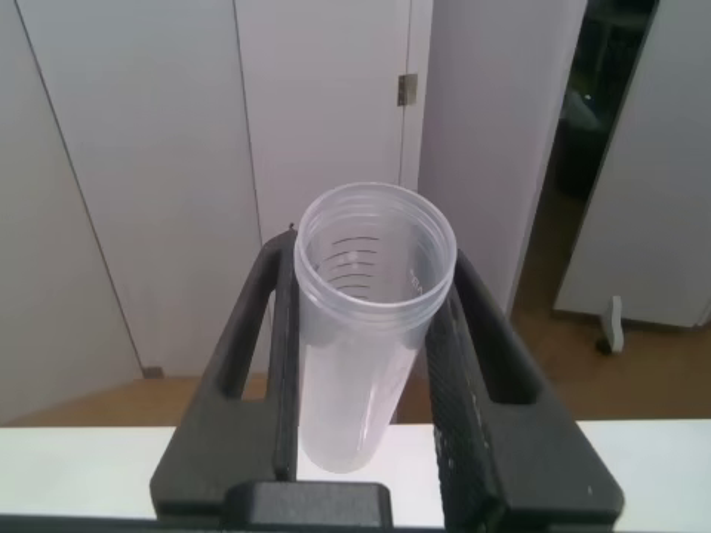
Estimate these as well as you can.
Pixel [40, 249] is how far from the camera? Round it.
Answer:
I'd estimate 1.06 m.
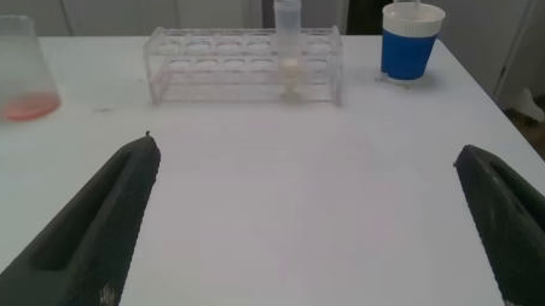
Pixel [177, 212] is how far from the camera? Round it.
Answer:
I'd estimate 0.35 m.
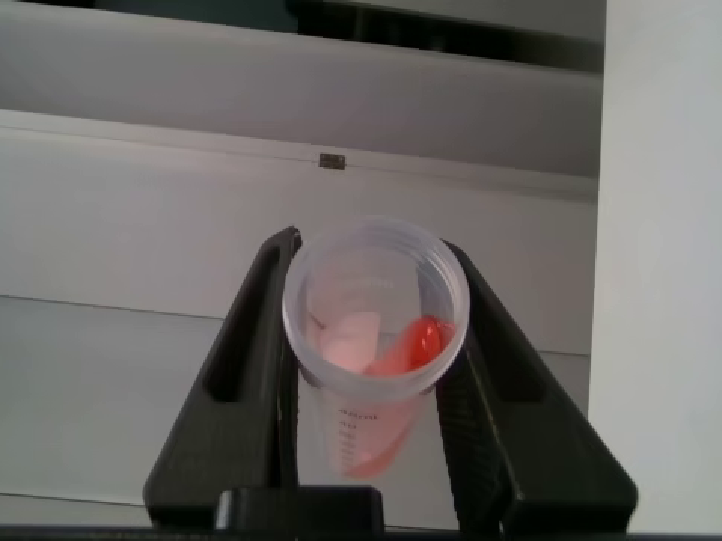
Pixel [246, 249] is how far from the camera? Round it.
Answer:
I'd estimate 0.91 m.
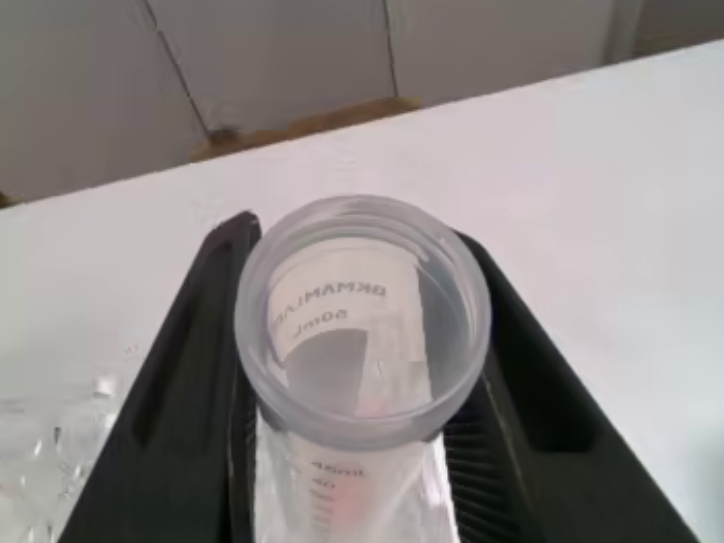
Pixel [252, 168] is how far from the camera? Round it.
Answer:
I'd estimate 0.41 m.
